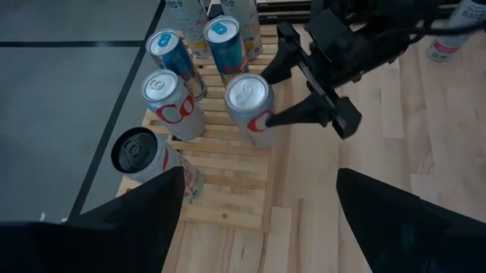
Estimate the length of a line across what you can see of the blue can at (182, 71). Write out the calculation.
Real span ~ 13.4 cm
Endpoints: (155, 32), (201, 98)
Span in pixels = sqrt((201 - 155)**2 + (98 - 32)**2) = 80 px
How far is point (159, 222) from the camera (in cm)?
7.9
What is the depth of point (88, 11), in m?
2.54
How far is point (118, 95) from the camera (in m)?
1.96
